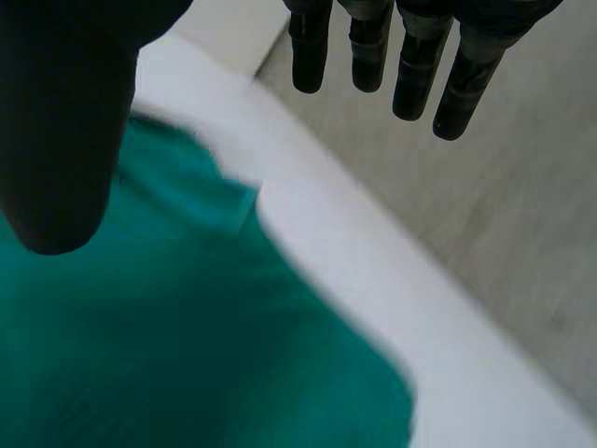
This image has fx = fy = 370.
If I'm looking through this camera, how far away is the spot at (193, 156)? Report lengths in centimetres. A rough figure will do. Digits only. 38
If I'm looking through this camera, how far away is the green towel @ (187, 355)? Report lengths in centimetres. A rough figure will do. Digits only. 20
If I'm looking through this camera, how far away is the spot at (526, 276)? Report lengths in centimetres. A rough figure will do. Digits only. 54
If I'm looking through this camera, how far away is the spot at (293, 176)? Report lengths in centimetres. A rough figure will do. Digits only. 55
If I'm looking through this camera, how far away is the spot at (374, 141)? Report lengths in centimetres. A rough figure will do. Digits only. 70
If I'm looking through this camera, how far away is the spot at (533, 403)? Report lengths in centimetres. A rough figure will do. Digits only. 49
